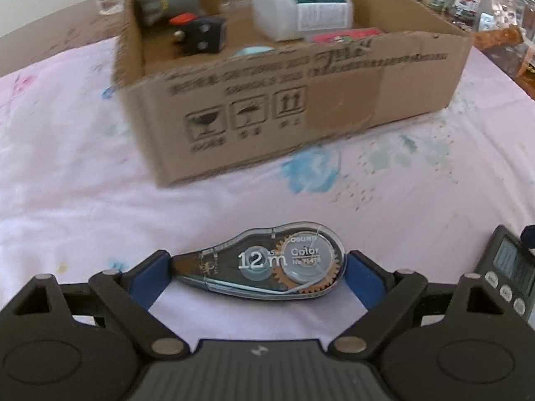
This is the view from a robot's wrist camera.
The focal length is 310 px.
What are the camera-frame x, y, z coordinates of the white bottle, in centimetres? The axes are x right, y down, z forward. (3.6, -14.7, 24.0)
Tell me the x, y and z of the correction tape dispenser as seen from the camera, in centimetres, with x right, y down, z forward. (0.2, 4.0, 13.8)
